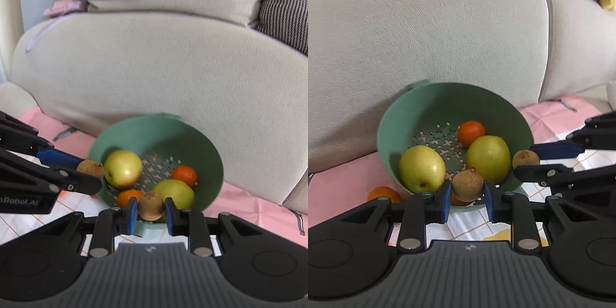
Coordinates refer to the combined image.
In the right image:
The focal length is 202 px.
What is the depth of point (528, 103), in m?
0.454
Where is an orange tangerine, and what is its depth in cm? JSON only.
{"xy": [471, 133], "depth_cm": 29.7}
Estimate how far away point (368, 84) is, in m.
0.252
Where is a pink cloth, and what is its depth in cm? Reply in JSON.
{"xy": [334, 187], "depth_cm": 24.4}
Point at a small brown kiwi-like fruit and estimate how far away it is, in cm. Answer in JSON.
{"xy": [468, 185], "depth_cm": 14.5}
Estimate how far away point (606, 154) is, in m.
0.358
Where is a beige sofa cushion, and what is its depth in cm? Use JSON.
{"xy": [414, 38], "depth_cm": 25.5}
